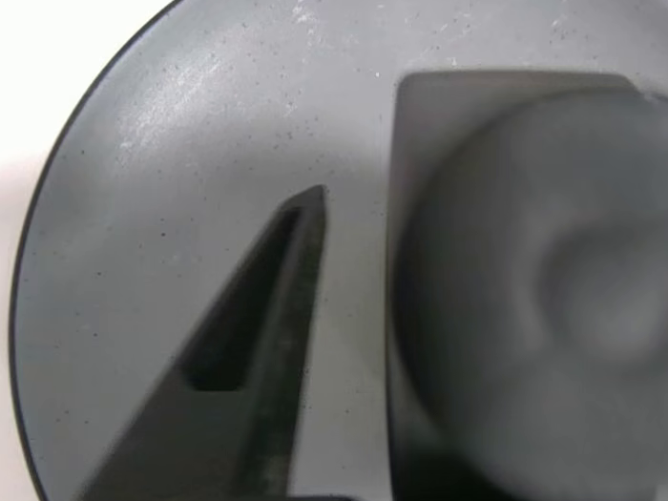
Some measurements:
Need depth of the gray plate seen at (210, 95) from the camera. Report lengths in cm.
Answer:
19.4 cm
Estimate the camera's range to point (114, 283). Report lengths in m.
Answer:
0.188 m
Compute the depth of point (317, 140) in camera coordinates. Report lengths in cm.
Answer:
19.3 cm
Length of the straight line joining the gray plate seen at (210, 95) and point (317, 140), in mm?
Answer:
36 mm
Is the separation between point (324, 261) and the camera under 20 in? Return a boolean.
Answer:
true
